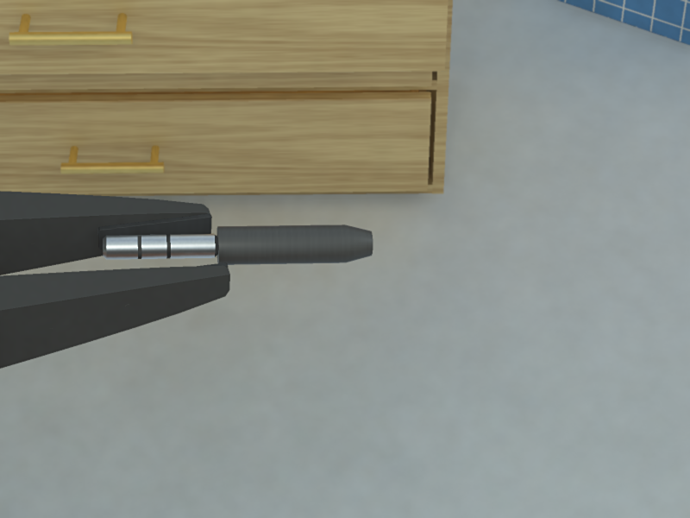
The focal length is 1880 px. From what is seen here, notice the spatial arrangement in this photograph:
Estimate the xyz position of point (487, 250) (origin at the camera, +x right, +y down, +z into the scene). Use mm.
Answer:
(143, -8, 1886)

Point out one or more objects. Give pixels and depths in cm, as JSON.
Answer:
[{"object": "plug", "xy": [249, 245], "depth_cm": 49.0}]

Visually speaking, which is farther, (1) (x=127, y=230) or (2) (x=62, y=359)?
(2) (x=62, y=359)

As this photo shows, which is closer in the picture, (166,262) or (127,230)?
(127,230)

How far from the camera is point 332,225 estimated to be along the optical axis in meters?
0.496

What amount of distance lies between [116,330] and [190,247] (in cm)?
3.1

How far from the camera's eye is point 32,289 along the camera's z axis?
1.519ft

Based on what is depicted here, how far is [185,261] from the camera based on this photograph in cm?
187.5

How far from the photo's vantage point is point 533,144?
79.01 inches

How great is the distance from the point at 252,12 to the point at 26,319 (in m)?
1.149

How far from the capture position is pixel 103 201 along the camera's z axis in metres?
0.493

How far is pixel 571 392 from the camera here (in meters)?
1.746

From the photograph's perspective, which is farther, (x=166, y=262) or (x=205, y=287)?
(x=166, y=262)

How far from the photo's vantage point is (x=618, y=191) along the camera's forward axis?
195.2 centimetres

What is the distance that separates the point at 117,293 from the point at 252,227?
0.044 metres

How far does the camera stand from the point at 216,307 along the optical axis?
1827 millimetres

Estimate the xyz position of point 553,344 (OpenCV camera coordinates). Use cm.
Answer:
(19.8, 8.2, 179.0)

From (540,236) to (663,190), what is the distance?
151 mm
